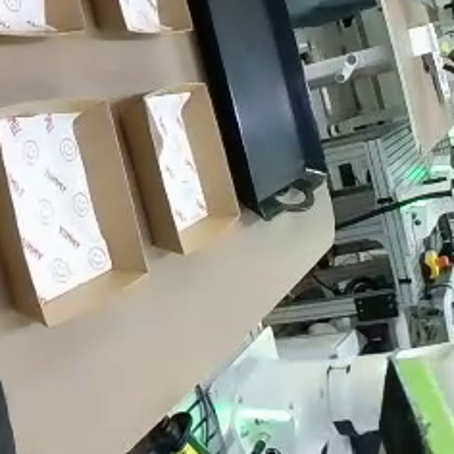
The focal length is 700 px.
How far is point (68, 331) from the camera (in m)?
0.48
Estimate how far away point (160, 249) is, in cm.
61.9
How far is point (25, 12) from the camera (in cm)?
51.5
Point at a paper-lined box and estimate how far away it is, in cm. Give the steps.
Location: (202, 222)
Edge pixels: (160, 89), (201, 245)
Apparent span = sqrt((201 - 160)^2 + (245 - 89)^2) = 161 px
Real span: about 15.2 cm
Distance from the camera = focal length * real span / apparent span = 700 * 15.2 / 161 = 66.1 cm
